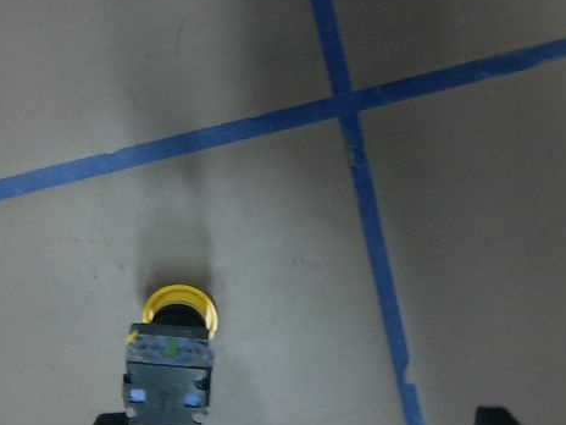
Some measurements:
how far between point (x=389, y=193) and point (x=277, y=387)
In centimetres, please. -> 12.3 cm or so.
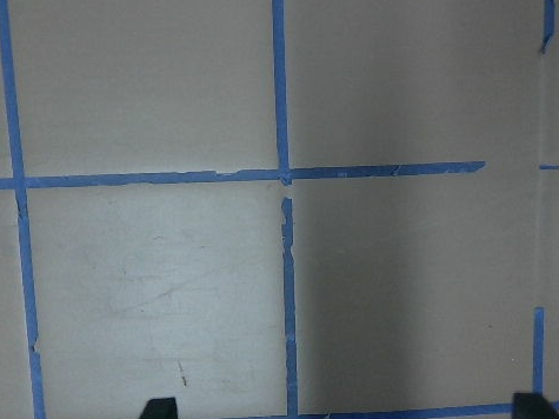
how far between point (x=91, y=324) and point (x=507, y=346)
In centimetres, please. -> 40.0 cm or so.
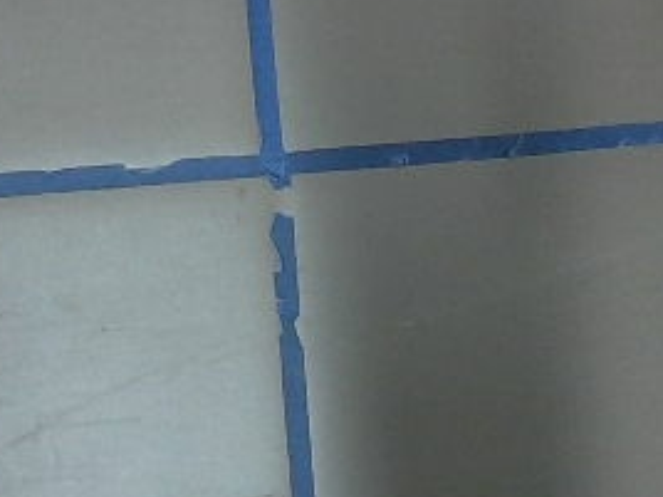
how far between point (x=528, y=426) and point (x=411, y=211)
In centimetres, please. -> 10.9 cm or so.
